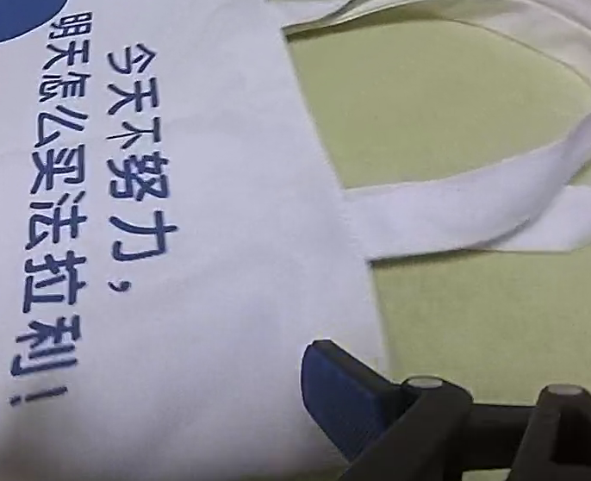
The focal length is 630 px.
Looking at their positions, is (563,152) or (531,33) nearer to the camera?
(563,152)

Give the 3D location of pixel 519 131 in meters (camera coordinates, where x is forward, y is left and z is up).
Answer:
(0.280, -0.104, 0.047)

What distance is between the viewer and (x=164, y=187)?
240 mm

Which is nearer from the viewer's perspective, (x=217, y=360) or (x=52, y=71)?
(x=217, y=360)

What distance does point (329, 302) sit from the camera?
0.652 ft

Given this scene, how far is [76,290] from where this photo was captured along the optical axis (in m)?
0.209

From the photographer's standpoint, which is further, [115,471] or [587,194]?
[587,194]

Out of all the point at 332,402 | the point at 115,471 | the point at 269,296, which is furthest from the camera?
the point at 269,296

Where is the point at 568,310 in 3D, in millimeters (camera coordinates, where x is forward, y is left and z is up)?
(225, -103, -27)

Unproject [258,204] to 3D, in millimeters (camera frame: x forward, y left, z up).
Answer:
(230, 13, 13)

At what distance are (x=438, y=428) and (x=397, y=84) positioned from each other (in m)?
0.238

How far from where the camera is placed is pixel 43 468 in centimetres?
16.4

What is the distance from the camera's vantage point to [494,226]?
22.1cm

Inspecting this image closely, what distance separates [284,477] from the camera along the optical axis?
0.550 feet

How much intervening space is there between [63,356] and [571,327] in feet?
0.582

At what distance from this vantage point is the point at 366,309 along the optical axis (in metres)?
0.196

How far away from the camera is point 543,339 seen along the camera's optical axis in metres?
0.217

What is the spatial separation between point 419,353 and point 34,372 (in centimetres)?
12.4

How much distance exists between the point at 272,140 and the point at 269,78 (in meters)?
0.040

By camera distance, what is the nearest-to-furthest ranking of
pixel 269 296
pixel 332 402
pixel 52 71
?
pixel 332 402 < pixel 269 296 < pixel 52 71

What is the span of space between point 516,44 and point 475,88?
0.051 m

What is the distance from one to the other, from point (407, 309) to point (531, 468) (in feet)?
0.477

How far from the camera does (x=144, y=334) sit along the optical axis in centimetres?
19.5
